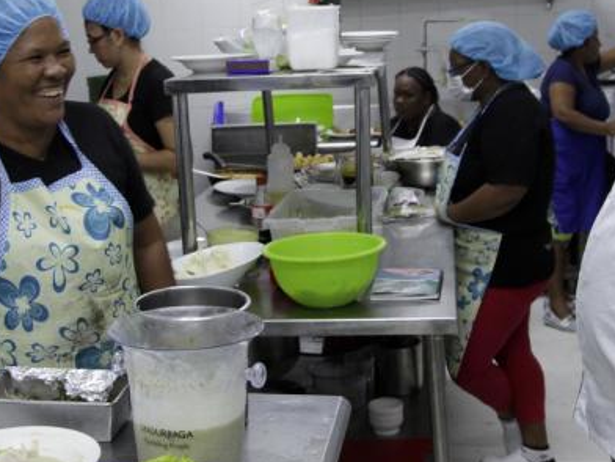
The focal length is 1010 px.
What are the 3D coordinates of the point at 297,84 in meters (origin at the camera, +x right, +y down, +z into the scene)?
(-0.03, -0.38, 2.56)

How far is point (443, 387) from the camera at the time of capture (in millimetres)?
2810

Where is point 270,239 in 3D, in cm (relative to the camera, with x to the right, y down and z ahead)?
(-11, 2, 308)

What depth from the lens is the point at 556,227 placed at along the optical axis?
5.22 m

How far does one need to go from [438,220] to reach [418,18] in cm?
315

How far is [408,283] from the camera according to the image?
2.64m

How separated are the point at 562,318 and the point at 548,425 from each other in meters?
1.28

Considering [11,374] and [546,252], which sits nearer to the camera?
[11,374]

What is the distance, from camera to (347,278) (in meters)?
2.46

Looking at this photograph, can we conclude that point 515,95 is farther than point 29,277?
Yes

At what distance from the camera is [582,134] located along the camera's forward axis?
16.6ft

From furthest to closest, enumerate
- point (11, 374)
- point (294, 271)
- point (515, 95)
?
point (515, 95)
point (294, 271)
point (11, 374)

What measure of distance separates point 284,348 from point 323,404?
6.13ft

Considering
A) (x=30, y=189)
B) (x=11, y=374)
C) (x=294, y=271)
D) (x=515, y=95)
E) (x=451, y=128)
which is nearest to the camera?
(x=11, y=374)

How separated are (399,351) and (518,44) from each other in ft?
4.08

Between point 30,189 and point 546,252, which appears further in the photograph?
point 546,252

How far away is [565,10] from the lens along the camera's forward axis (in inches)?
245

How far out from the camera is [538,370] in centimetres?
353

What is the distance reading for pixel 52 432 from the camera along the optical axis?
1.52m

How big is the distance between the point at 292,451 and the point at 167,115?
2335mm

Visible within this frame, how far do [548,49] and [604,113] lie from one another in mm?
1287

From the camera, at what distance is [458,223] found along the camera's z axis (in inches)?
132

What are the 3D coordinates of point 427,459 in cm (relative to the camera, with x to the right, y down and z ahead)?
(39, 73, 332)
